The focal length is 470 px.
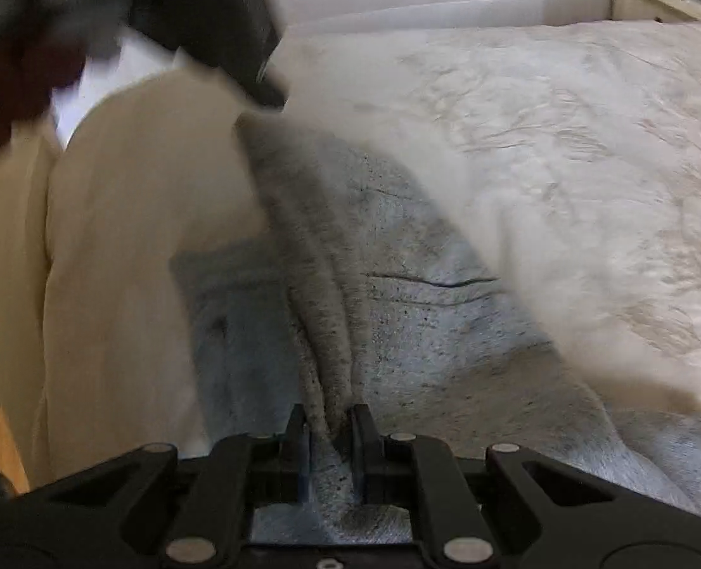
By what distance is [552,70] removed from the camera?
0.49 m

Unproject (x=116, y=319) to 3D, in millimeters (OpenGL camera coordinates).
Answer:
(-155, -23, -294)

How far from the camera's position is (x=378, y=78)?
0.46 metres

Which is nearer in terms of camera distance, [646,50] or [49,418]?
[49,418]

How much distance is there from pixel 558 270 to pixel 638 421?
0.14 metres

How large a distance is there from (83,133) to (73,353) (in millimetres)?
285

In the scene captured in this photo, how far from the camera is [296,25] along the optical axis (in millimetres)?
1221

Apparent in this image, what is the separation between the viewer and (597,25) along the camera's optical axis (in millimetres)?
617

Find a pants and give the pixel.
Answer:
(381, 291)

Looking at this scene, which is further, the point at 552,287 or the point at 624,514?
the point at 552,287

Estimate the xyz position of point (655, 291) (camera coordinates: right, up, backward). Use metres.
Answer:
(0.215, -0.003, -0.290)

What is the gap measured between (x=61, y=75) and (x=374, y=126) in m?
0.30

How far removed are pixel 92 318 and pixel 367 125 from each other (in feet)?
0.91

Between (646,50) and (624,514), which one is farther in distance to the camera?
(646,50)

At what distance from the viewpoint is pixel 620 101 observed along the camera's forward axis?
1.498 feet

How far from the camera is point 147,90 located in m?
0.48

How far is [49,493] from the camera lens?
64 mm

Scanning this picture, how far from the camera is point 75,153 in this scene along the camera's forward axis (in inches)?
16.67
